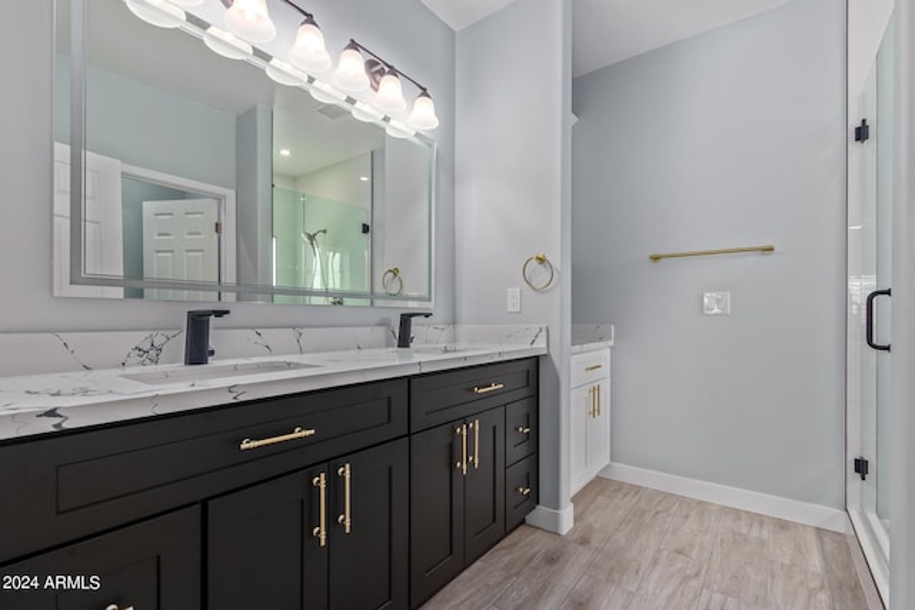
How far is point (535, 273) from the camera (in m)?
2.03
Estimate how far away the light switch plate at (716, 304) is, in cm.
234.2
